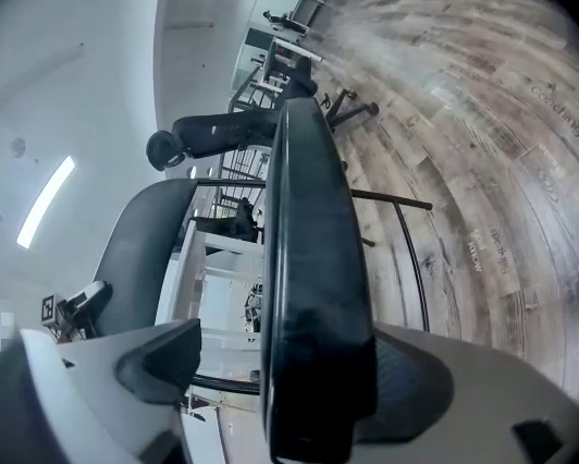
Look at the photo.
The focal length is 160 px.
Compute the depth of point <389, 182> in camera coordinates. Use a full sentence. -> The depth of point <389, 182> is 67.5 centimetres.
Where along the depth axis is point <176, 306>, counting from the camera? Use a full sentence. -> Along the camera's viewing axis, point <176, 306> is 50.4 centimetres out.
Let me know the depth of point <381, 127>. Use a full sentence. -> From the viewpoint of this photo, point <381, 127> is 74.8 centimetres away.
Point <370, 162> vs point <197, 256>, which is nearer the lens? Use a full sentence. -> Between point <370, 162> and point <197, 256>, the one closer to the camera is point <197, 256>.
Quick one: point <150, 113> nearer the lens than point <185, 129>? -> No
Tell me the distance between point <185, 129> and point <370, 162>. Use a full sentence. -> distance from point <185, 129> to point <370, 162> is roughly 90.6 centimetres
